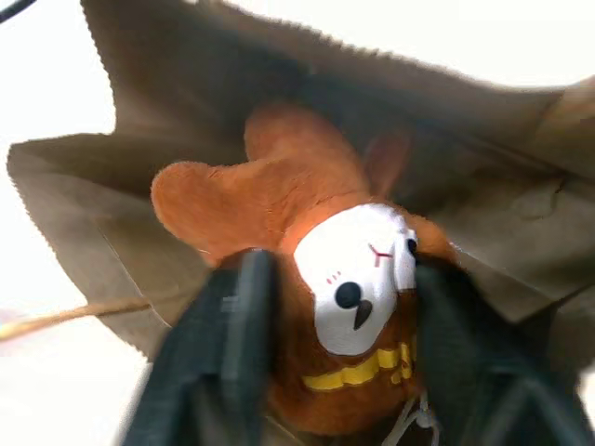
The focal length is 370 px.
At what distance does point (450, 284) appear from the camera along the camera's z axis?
7.6cm

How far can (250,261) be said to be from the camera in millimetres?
83

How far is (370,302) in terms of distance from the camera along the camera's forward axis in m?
0.080

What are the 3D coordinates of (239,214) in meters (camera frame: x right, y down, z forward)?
(-0.014, -0.003, 0.095)

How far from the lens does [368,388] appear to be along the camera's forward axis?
86 millimetres

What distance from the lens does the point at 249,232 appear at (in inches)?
3.74

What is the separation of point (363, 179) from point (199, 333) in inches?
2.60

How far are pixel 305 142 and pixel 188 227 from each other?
0.041m

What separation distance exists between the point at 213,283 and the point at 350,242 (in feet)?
0.106

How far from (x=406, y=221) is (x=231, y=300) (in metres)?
0.048

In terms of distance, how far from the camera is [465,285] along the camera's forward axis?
0.076 metres

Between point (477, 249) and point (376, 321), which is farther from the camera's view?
point (477, 249)

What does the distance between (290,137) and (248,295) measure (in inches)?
2.12

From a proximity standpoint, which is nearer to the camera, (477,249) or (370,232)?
(370,232)

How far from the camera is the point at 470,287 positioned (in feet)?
0.252

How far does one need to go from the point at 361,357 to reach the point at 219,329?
0.037 metres

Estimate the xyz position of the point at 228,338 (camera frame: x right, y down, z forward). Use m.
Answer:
(-0.011, 0.019, 0.062)

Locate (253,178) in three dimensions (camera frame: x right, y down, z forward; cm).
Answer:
(-1.0, -1.2, 9.5)

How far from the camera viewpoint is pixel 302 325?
3.25 inches

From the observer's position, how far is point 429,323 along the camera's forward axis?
78 mm
